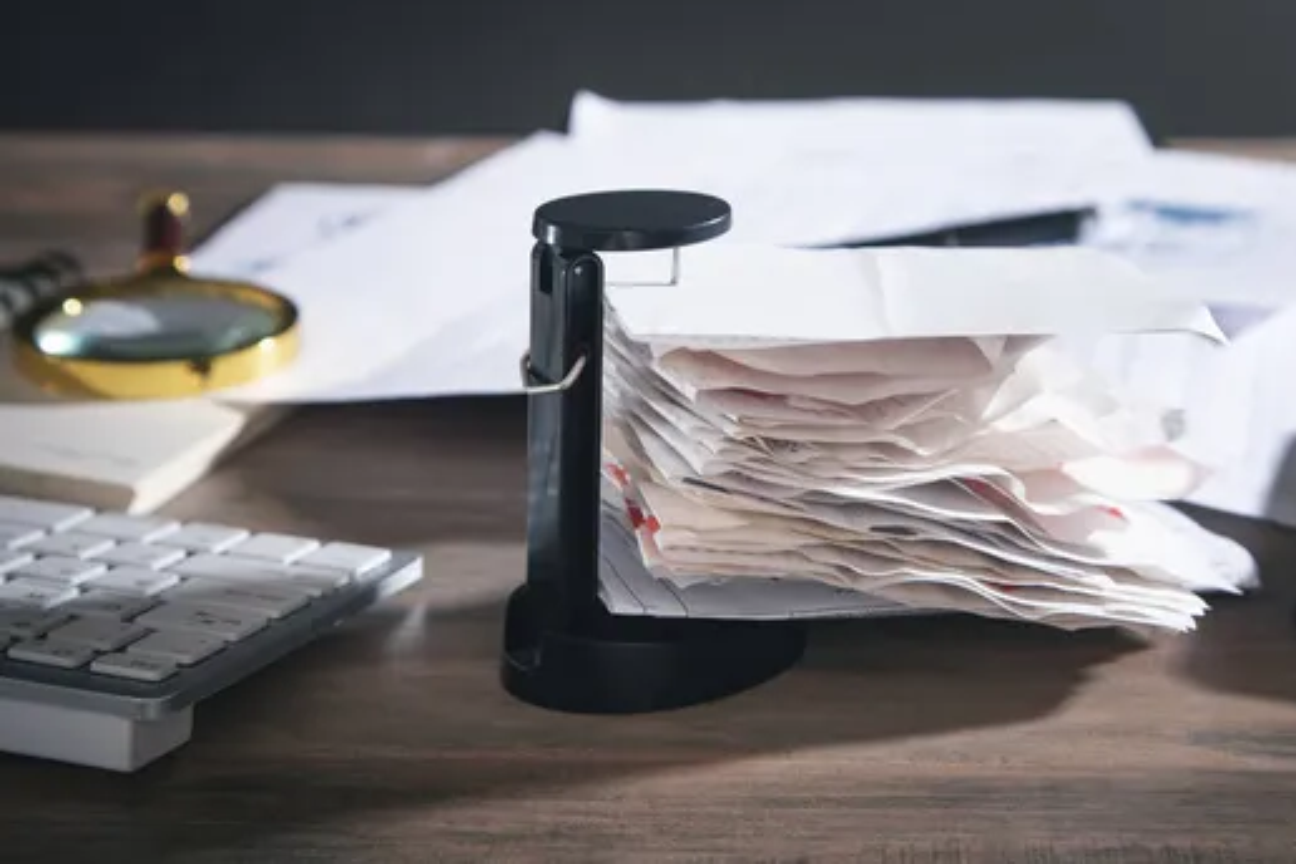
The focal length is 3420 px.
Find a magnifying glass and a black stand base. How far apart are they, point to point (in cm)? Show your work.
Magnifying glass: at (156, 325), depth: about 97.4 cm
Black stand base: at (636, 659), depth: about 75.2 cm
Gap in the image plane: about 16.4 cm
Depth gap = 97.4 - 75.2 = 22.2 cm
Distance = sqrt(gap in the image plane^2 + depth gap^2) = sqrt(16.4^2 + 22.2^2) = 27.6 cm
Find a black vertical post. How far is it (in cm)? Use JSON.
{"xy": [568, 488], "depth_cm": 75.7}
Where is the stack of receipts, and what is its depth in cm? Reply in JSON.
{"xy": [902, 438], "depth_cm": 74.9}
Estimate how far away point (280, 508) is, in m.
0.877
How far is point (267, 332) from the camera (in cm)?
97.0
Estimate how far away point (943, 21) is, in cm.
144.7
